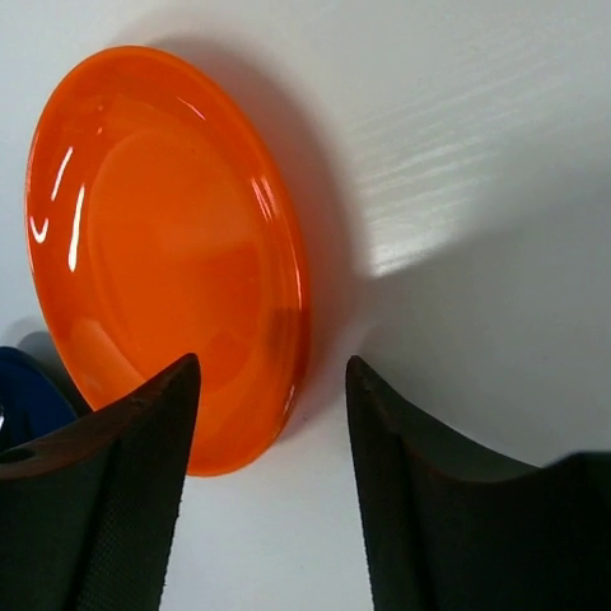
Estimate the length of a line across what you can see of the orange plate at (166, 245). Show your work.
True size ~ 14.3 cm
Edges: (110, 49), (224, 471)
Size in pixels = sqrt((224 - 110)**2 + (471 - 49)**2) = 437 px
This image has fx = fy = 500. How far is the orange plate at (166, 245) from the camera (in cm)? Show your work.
Distance from the camera = focal length * true size / size in pixels = 500 * 14.3 / 437 = 16.4 cm
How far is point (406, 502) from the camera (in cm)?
6.8
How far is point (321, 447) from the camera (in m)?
0.166
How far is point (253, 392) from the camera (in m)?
0.166
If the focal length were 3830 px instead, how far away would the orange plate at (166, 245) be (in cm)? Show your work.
Distance from the camera = focal length * true size / size in pixels = 3830 * 14.3 / 437 = 125.3 cm
